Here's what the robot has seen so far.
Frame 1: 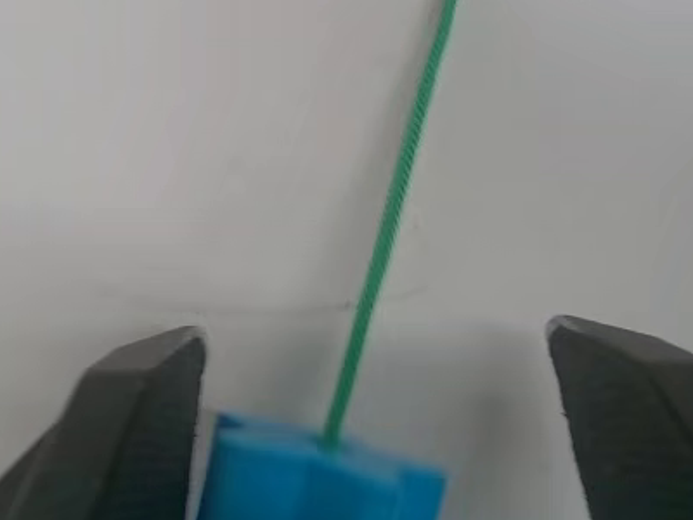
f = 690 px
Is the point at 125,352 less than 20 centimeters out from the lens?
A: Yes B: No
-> A
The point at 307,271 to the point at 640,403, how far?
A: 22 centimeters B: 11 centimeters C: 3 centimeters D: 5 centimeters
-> D
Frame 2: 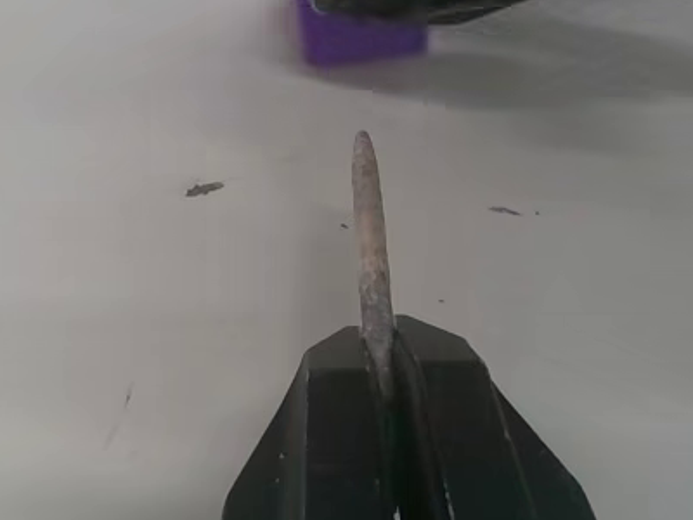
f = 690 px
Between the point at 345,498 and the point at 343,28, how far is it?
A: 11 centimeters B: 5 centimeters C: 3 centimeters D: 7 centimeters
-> A
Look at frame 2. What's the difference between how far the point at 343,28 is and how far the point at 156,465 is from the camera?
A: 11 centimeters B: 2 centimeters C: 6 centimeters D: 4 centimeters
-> D
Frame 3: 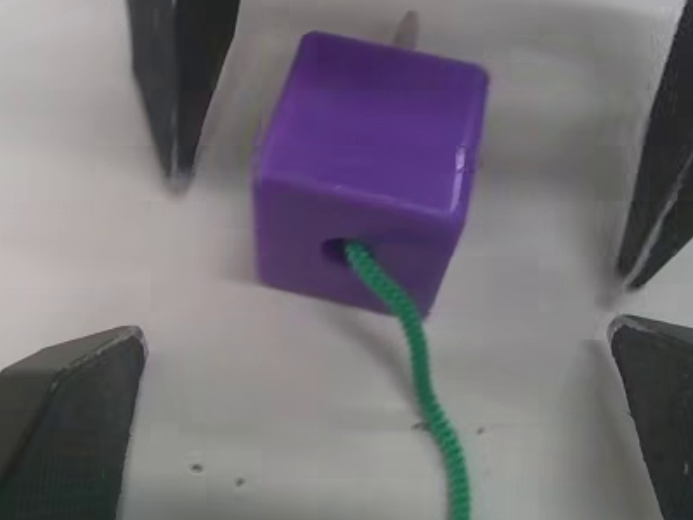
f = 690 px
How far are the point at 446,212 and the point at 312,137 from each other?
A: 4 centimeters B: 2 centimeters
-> B
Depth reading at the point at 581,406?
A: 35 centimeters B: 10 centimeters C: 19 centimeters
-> B
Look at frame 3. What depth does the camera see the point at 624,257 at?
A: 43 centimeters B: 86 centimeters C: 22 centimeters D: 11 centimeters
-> D
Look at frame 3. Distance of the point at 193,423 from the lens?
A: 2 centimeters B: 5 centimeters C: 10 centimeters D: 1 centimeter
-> C
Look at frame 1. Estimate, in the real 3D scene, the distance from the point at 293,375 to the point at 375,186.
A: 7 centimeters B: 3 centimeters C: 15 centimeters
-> B
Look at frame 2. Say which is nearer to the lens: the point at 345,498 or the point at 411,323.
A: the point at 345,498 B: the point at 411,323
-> A
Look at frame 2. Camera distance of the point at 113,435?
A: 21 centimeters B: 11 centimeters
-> B
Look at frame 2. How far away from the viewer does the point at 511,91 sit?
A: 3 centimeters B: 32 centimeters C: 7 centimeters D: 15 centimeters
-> D
